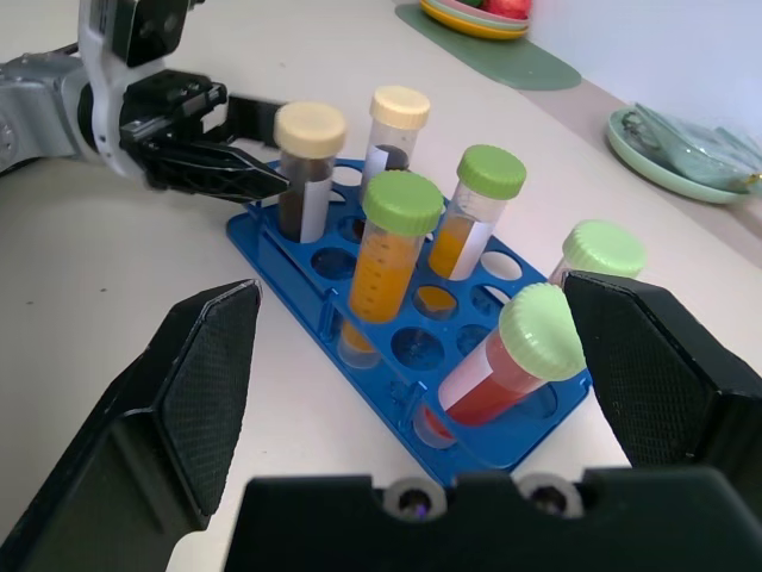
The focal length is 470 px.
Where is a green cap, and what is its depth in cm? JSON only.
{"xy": [403, 203], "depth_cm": 19.8}
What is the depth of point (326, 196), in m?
0.260
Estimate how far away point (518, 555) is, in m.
0.042
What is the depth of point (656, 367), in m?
0.072
